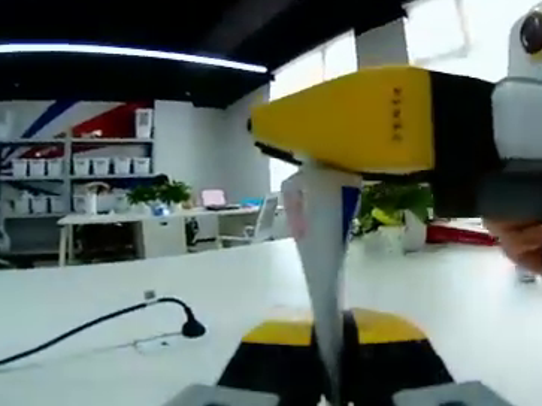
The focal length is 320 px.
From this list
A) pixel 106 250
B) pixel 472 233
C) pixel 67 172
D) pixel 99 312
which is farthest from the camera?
pixel 67 172

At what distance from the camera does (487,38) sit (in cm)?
176.9

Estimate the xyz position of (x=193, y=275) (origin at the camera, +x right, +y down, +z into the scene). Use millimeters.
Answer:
(-200, 183, 769)

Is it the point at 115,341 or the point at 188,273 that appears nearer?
the point at 115,341

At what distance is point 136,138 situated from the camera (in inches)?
185.34

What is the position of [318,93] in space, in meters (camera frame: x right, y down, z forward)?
(0.012, -0.030, 0.081)

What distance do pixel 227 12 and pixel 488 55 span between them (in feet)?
8.644

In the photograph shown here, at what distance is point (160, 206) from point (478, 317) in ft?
9.475

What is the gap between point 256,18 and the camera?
3.080 meters

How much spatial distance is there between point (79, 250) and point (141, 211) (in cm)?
151.6

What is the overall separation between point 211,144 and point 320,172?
5.533 metres

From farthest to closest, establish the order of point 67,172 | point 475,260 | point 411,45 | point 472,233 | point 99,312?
point 67,172
point 411,45
point 472,233
point 475,260
point 99,312

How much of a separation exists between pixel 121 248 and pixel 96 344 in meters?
3.401

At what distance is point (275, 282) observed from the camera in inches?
26.88

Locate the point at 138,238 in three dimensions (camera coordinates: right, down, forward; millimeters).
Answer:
(-1297, 351, 2850)

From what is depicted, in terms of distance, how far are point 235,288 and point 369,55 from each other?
2885 millimetres

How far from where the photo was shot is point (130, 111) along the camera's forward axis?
15.791 feet

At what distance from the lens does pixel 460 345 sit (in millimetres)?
311

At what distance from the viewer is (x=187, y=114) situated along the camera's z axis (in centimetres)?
518.8

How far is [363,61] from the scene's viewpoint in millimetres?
2855

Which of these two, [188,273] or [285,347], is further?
[188,273]

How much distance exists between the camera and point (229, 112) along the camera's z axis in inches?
214.65
